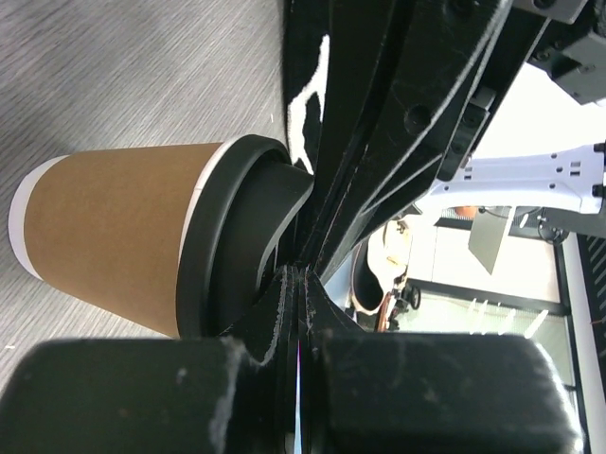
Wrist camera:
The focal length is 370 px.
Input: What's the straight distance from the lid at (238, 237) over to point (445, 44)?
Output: approx 0.08 m
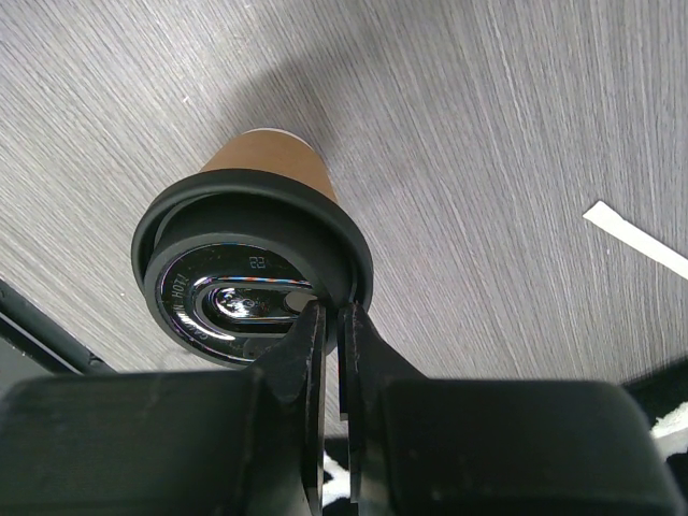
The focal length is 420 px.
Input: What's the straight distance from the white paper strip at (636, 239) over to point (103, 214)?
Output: approx 0.35 m
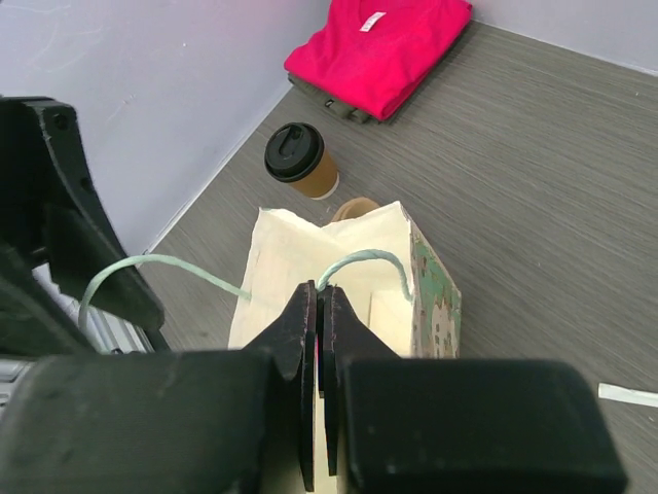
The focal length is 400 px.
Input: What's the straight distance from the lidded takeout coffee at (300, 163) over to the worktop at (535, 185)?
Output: approx 0.29 m
